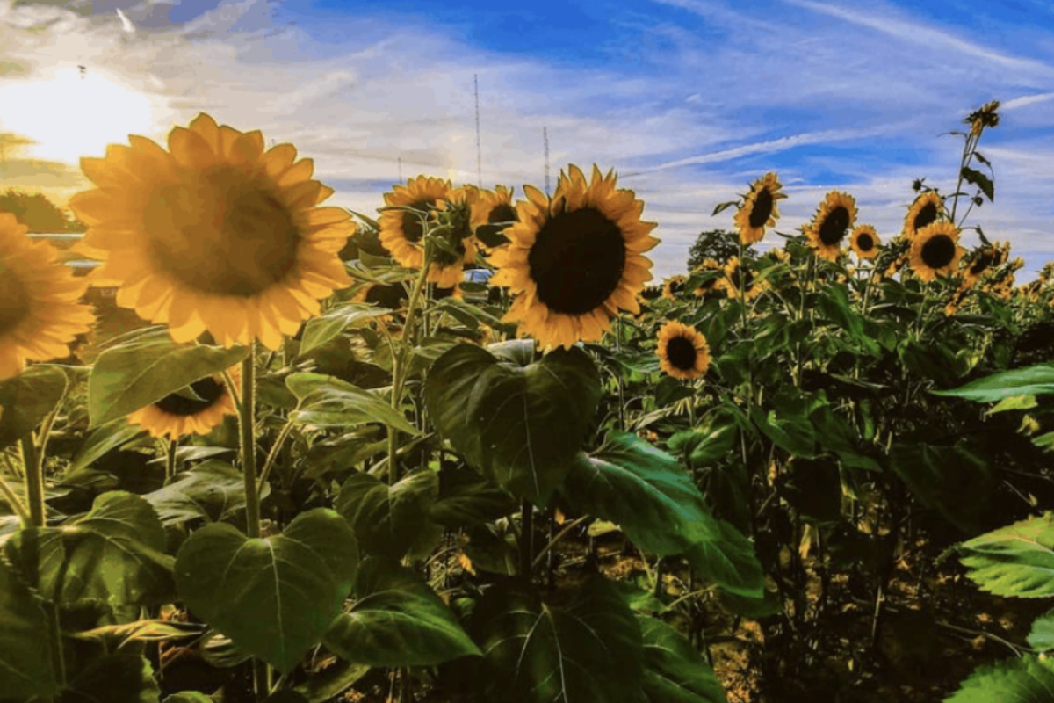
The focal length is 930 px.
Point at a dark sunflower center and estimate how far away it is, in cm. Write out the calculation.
Position in the image: (221, 233)
Edges: (143, 213), (296, 253)
Span in pixels = sqrt((296 - 143)**2 + (253 - 213)**2) = 158 px
Actual span ~ 11.8 cm
Depth = focal length * actual span / span in pixels = 930 * 11.8 / 158 = 69.5 cm
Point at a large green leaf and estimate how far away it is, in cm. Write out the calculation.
Position in the image: (662, 510)
Edges: (580, 453), (763, 582)
Span in pixels = sqrt((763 - 580)**2 + (582 - 453)**2) = 224 px
Actual span ~ 19.4 cm
Depth = focal length * actual span / span in pixels = 930 * 19.4 / 224 = 80.5 cm
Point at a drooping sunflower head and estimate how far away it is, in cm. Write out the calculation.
Position in the image: (212, 234)
Edges: (74, 196), (350, 279)
Span in pixels = sqrt((350 - 74)**2 + (279 - 196)**2) = 288 px
Actual span ~ 21.2 cm
Depth = focal length * actual span / span in pixels = 930 * 21.2 / 288 = 68.5 cm
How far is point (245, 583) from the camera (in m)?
0.62
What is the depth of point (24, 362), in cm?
66.6
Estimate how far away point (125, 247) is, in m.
0.66
